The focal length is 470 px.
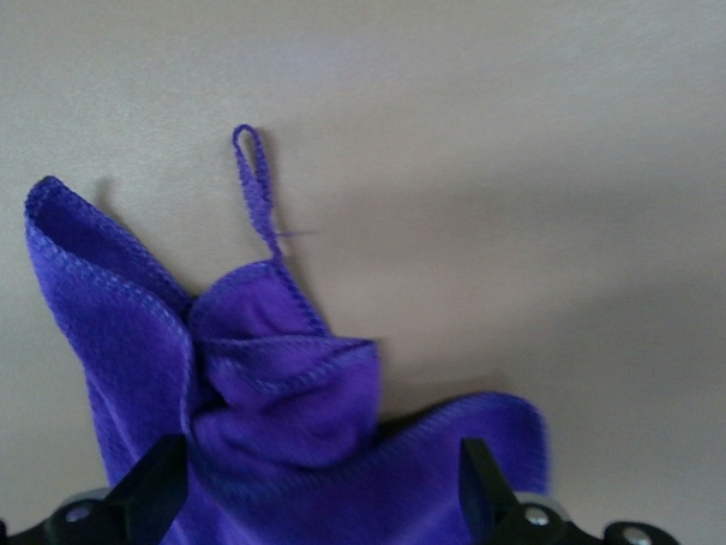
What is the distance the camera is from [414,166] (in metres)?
0.173

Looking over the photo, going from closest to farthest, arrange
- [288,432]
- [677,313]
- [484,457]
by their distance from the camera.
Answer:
1. [484,457]
2. [288,432]
3. [677,313]

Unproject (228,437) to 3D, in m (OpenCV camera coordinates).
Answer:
(-0.045, 0.056, 0.155)

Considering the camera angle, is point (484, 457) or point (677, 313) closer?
point (484, 457)

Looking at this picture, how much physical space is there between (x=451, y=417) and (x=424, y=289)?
0.052 meters

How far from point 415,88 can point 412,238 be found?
0.179 ft

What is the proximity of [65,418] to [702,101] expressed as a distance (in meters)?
0.281

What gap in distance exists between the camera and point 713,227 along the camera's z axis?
0.179 metres

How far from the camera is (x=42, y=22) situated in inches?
6.40

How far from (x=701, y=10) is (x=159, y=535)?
9.61 inches

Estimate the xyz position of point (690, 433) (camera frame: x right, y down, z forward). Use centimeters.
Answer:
(13.9, 6.9, 19.6)

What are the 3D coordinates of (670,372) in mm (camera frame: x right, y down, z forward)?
(127, 41, 191)

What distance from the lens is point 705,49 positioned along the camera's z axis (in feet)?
0.545

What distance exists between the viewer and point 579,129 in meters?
0.171

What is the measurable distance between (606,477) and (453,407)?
3.12 inches

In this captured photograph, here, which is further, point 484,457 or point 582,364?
point 582,364

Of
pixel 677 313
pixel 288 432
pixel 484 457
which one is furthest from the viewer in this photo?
pixel 677 313

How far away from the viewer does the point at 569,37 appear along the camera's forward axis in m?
0.165

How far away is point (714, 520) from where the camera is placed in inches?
8.06

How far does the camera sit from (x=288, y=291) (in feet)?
0.587

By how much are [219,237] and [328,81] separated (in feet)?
0.233

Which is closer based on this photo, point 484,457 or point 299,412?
point 484,457

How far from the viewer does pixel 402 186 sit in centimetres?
17.5
